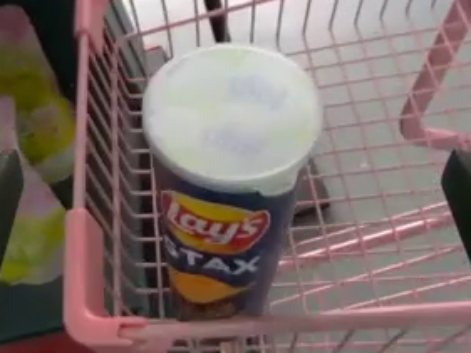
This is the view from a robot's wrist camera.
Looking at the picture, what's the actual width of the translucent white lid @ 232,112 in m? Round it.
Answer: 0.07m
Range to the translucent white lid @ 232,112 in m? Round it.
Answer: 0.20m
